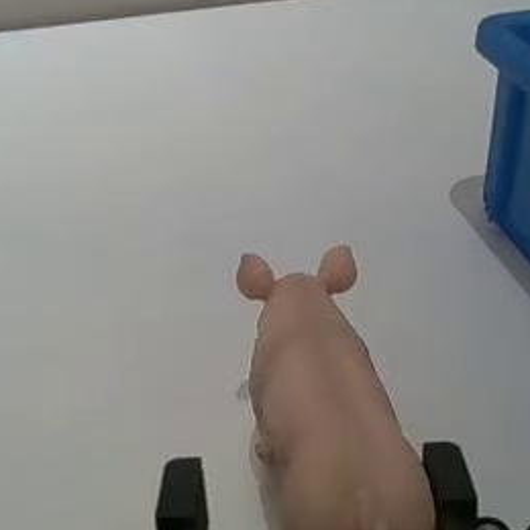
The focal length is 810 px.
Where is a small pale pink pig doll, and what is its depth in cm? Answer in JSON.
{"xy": [337, 453], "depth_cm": 16.0}
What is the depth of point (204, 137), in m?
0.343
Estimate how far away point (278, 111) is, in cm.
36.2
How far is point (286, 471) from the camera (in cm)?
16.4
